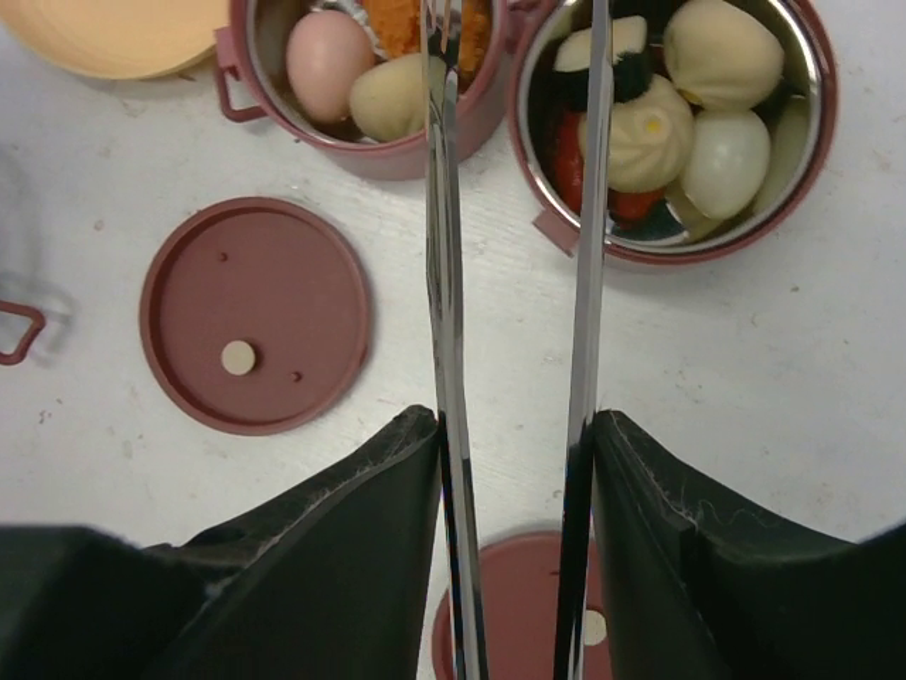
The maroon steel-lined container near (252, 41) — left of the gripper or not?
yes
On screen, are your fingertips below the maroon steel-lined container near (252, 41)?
Yes.
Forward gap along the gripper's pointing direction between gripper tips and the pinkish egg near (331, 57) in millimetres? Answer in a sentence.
The approach depth from the fingertips to the pinkish egg near (331, 57) is about 249 millimeters.
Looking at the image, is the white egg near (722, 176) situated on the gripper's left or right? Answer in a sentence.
With respect to the fingers, the white egg near (722, 176) is located on the right.
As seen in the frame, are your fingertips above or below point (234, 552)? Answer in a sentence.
In the frame, the fingertips are above point (234, 552).
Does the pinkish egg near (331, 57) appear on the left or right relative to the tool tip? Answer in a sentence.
Aligning the TCP with the pinkish egg near (331, 57) requires a shift to the left.
